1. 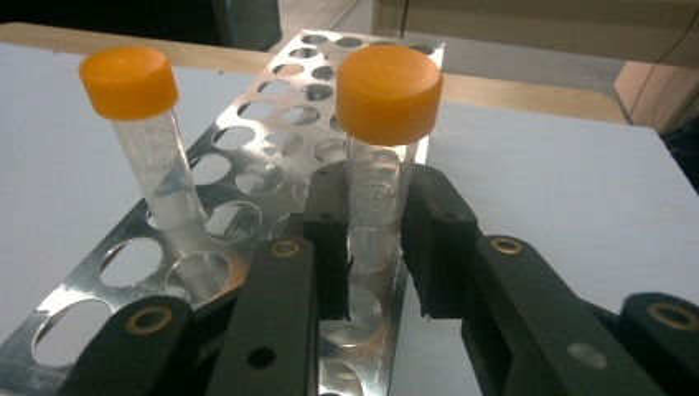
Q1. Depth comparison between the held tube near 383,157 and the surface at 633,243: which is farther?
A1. The surface at 633,243 lies farther out.

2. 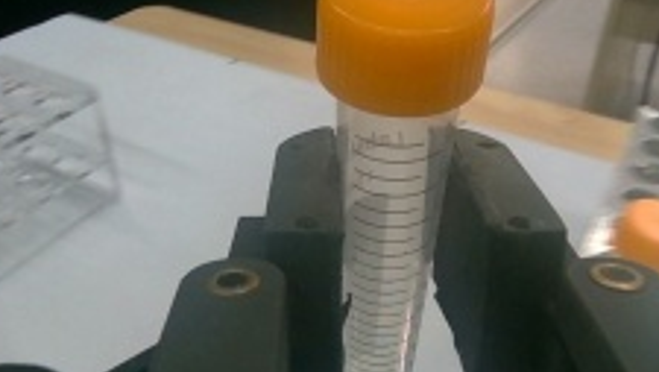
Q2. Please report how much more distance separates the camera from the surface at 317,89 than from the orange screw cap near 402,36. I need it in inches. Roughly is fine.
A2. Just about 17 inches.

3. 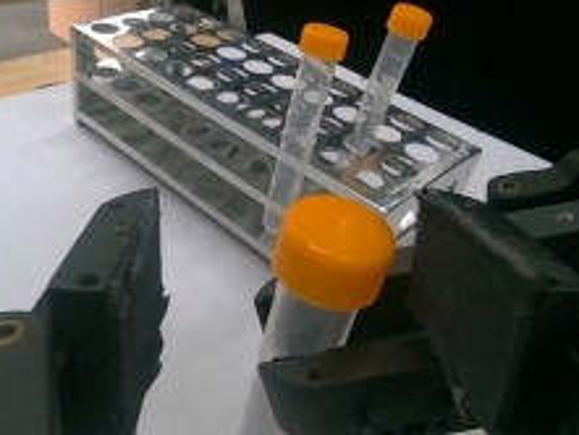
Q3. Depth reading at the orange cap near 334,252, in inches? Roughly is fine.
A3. About 4 inches.

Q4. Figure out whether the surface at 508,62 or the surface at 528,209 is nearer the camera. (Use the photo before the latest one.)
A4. The closer one is the surface at 528,209.

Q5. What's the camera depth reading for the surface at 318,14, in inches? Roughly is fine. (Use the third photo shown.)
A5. It's about 53 inches away.

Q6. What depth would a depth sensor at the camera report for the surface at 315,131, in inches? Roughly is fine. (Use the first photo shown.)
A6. The camera is 6 inches from the surface at 315,131.

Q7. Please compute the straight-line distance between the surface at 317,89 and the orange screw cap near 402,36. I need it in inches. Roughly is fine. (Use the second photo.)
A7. Just about 17 inches.

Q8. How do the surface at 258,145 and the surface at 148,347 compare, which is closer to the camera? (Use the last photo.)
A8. The surface at 148,347 is closer.

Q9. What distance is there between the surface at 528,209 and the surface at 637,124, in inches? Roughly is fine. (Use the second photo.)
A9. My estimate is 10 inches.

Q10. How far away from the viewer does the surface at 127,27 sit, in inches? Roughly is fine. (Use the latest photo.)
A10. The camera is 14 inches from the surface at 127,27.

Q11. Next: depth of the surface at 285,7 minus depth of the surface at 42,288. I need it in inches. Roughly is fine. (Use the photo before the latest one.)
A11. My estimate is 48 inches.

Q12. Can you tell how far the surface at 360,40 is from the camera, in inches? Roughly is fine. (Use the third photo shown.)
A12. The depth is 50 inches.

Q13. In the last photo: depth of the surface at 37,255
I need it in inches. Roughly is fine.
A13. The depth is 11 inches.

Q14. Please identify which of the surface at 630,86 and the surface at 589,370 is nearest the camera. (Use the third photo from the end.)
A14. It looks like the surface at 589,370 is nearer.

